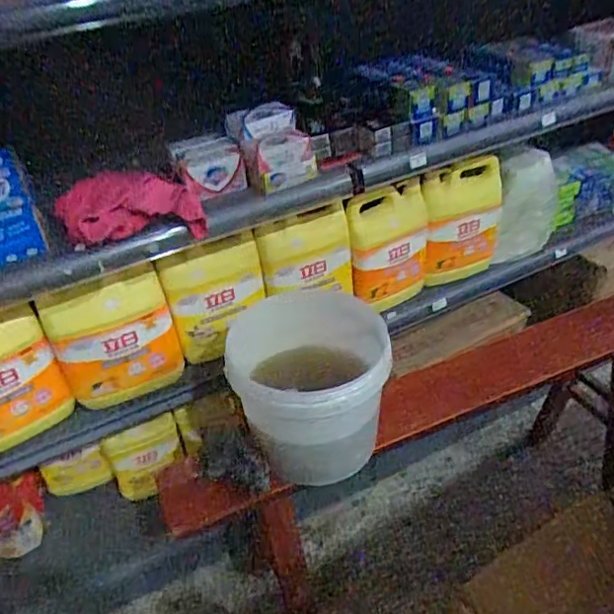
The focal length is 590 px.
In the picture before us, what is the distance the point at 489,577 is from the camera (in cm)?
124.0

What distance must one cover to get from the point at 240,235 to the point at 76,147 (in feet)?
1.34

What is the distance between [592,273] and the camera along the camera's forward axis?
55.75 inches

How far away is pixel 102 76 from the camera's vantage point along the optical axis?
885 mm

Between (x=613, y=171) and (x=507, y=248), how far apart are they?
385 mm

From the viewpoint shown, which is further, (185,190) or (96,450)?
(96,450)

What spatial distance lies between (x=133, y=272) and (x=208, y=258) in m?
0.13

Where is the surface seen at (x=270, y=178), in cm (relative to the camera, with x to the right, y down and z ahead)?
(-6.1, -21.8, 99.5)

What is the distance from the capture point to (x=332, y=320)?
104.8 centimetres

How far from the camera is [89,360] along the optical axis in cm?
101.6

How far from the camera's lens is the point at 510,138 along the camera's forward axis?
3.719 ft

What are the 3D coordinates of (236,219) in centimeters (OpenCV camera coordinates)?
(-12.3, -15.2, 102.8)

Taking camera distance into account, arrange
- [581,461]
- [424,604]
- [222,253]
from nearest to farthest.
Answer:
1. [222,253]
2. [424,604]
3. [581,461]

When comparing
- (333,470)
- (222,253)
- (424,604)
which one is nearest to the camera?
(333,470)

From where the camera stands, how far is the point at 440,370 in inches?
48.63

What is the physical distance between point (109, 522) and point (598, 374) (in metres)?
1.19

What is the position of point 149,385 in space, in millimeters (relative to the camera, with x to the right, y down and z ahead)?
(-295, 147, 1102)

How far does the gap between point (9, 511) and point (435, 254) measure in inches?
40.03

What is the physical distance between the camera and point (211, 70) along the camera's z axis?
84.1 centimetres

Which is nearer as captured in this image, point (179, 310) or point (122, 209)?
point (122, 209)

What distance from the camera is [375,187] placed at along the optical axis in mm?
1125

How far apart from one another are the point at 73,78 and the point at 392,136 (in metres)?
0.53

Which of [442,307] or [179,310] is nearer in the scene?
[179,310]
